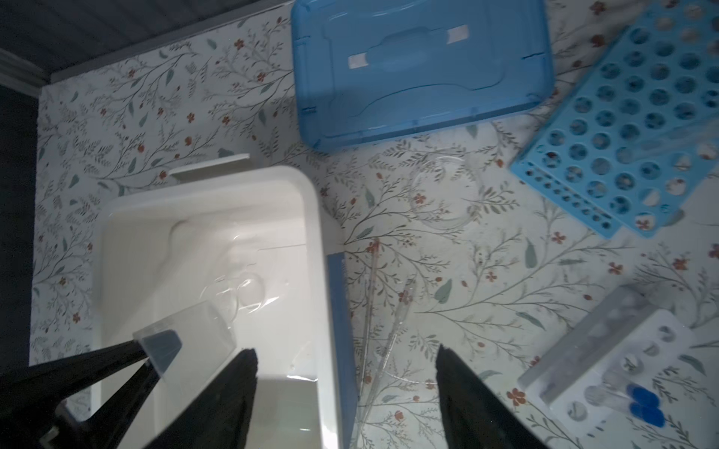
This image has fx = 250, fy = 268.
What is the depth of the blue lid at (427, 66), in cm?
33.2
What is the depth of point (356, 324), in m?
0.351
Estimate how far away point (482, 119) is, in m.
0.319
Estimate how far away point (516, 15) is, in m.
0.325
